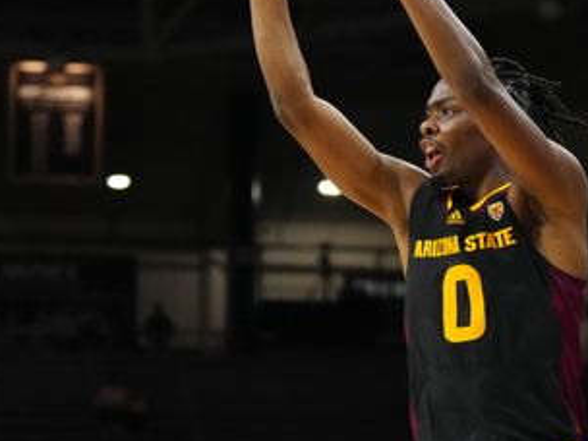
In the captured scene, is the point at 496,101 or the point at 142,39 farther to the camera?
the point at 142,39

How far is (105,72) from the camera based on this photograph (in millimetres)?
40143

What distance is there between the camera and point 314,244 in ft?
130

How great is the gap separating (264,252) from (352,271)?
1.63 metres

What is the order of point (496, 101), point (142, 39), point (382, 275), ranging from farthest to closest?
1. point (382, 275)
2. point (142, 39)
3. point (496, 101)

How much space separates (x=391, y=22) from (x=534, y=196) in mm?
25077

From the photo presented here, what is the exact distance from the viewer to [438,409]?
6146mm

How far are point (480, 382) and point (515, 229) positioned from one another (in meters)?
0.41

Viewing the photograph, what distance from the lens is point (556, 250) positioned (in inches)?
243

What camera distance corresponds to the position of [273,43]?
6611 millimetres

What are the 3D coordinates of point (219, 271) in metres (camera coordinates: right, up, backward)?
(-1.19, -0.83, -39.46)

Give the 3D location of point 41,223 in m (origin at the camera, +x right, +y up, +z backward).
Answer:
(-4.11, -0.05, -40.22)

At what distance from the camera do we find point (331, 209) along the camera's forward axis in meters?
40.5

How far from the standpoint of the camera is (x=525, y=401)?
6.07 metres

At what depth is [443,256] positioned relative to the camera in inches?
246

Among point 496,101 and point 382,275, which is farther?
point 382,275

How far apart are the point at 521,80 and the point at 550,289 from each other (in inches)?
28.4

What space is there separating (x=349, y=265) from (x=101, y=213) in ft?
14.0

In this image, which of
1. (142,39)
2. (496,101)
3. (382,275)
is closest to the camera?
(496,101)

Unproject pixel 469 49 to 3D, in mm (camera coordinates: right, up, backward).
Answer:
(425, 417, -5923)

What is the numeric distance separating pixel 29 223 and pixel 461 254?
34.2 meters

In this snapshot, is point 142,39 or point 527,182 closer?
point 527,182

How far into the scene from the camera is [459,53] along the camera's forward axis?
19.3 feet
